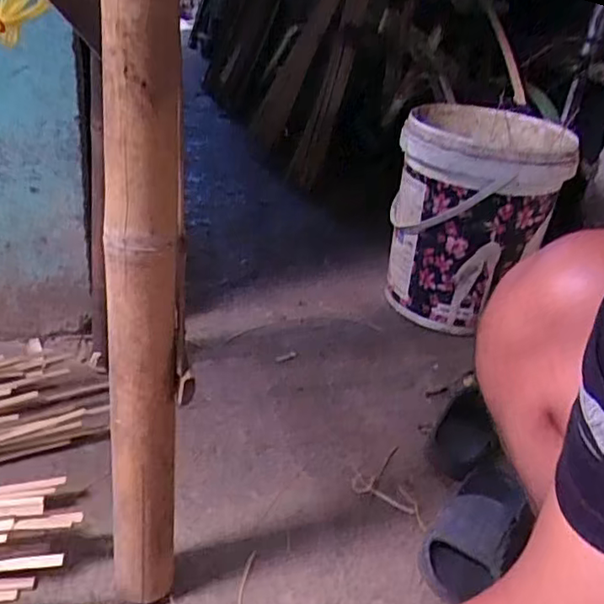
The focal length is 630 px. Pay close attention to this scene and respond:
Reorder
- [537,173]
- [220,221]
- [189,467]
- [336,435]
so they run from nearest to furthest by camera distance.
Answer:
1. [189,467]
2. [336,435]
3. [537,173]
4. [220,221]

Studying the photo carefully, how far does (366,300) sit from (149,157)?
34.39 inches

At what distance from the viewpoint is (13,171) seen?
904 millimetres

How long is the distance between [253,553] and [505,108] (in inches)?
40.48

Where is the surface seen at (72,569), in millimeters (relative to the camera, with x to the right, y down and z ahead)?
(-251, 292, 685)

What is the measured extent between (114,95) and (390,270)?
2.903 feet

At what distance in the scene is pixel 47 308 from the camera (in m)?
1.025

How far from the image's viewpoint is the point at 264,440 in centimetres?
90.4

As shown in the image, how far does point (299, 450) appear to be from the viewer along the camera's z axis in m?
0.894

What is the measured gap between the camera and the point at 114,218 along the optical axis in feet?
1.602

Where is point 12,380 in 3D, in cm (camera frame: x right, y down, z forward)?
(-41.1, 11.1, 89.0)

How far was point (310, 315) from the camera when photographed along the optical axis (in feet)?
4.041

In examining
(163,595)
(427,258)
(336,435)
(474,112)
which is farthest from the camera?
(474,112)

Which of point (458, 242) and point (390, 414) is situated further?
point (458, 242)

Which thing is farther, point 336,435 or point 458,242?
point 458,242

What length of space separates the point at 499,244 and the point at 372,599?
2.179 ft

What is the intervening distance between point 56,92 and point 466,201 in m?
0.668

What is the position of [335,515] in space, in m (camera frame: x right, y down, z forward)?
(0.043, 0.272, 0.798)

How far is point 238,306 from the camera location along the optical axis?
1.241 meters

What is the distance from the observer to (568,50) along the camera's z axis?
1.409 m

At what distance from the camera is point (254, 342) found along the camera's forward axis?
1.112 meters

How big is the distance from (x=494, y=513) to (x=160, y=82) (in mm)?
603

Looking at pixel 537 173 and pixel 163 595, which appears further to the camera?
pixel 537 173
